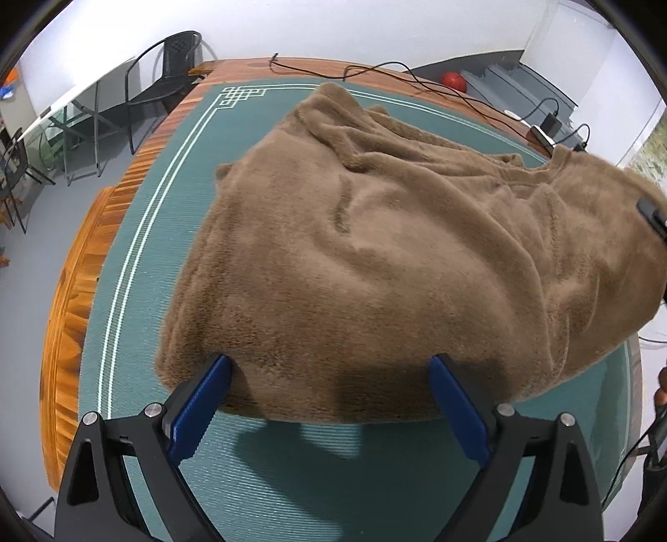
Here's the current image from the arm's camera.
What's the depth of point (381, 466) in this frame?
about 0.13 m
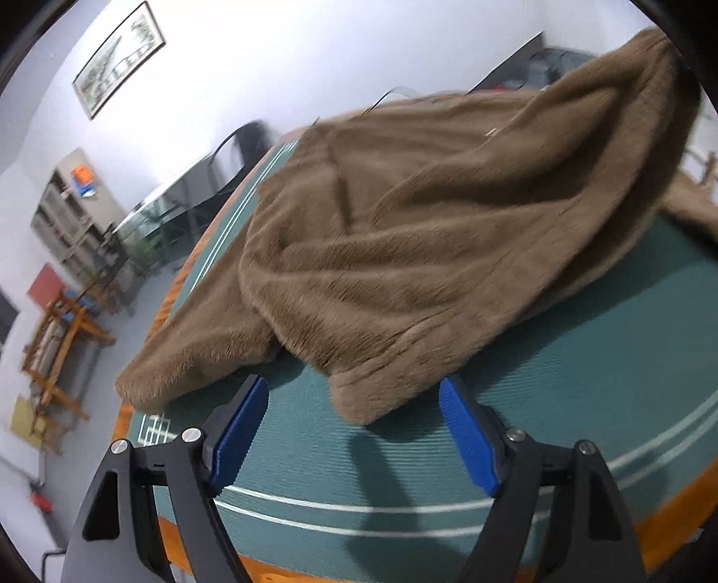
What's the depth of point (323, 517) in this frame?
about 0.11 m
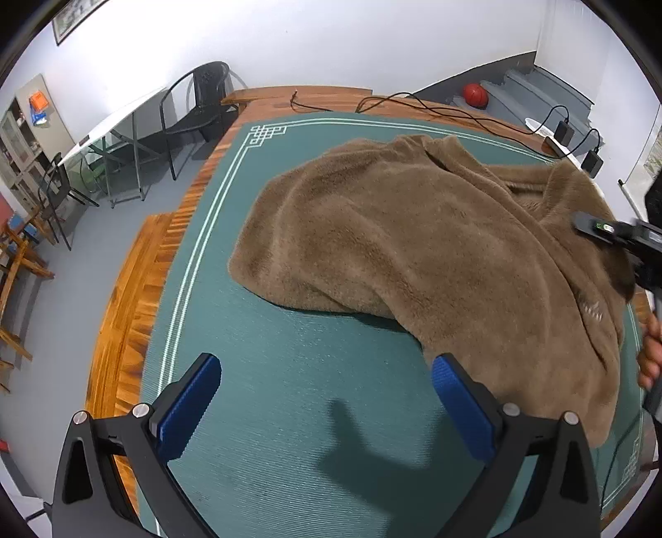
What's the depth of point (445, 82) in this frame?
about 1.33 m
